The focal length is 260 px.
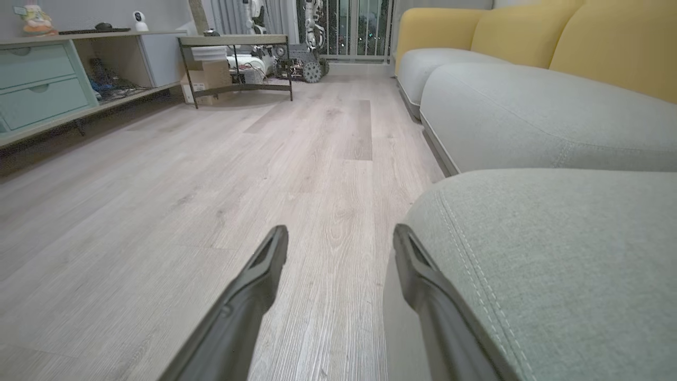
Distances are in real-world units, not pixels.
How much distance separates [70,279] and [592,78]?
6.251 ft

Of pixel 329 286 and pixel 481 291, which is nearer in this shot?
pixel 481 291

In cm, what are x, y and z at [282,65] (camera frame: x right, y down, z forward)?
(-66.1, -149.2, 313.7)

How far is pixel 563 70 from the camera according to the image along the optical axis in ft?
4.095

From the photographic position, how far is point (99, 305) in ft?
1.866

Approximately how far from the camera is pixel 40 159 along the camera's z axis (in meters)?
1.265

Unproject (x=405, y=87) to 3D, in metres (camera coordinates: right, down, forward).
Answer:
(0.502, -0.761, 1.947)

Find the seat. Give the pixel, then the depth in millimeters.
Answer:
[556,238], 217 millimeters

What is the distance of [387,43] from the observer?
3.498 metres

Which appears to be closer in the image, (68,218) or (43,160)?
(68,218)

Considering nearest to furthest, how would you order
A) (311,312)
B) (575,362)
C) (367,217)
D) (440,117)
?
1. (575,362)
2. (311,312)
3. (367,217)
4. (440,117)

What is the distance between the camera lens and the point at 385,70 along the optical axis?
11.347ft

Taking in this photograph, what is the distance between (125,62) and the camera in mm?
1740

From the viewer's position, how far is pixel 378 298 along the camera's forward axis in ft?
1.905

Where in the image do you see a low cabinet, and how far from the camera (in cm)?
[47,80], 115.1 cm

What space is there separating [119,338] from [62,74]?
1423 millimetres

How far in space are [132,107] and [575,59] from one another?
9.459 ft

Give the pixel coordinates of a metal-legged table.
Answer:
(237, 58)

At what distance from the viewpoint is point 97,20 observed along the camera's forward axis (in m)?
1.711

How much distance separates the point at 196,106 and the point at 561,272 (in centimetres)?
229.2
